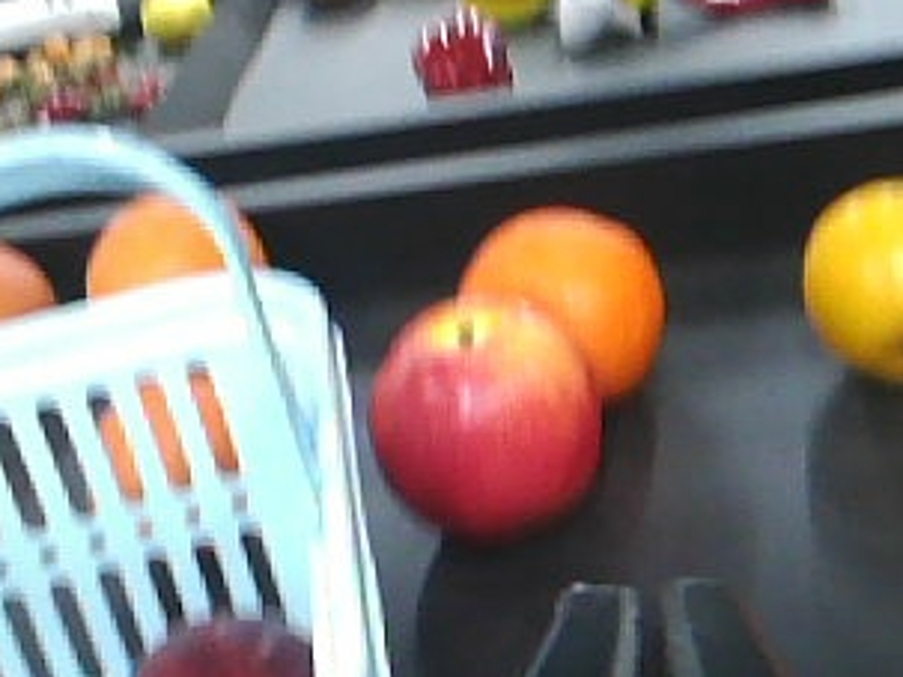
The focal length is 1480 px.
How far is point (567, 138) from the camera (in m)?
0.896
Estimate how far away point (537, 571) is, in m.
0.587
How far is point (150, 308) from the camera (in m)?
0.493
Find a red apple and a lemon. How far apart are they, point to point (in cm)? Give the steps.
Red apple: at (487, 416), depth: about 56.8 cm
Lemon: at (898, 266), depth: about 62.8 cm
Gap across the image: about 17.8 cm
Depth gap = 62.8 - 56.8 = 6.0 cm
Straight-line distance = sqrt(gap across the image^2 + depth gap^2) = sqrt(17.8^2 + 6.0^2) = 18.8 cm
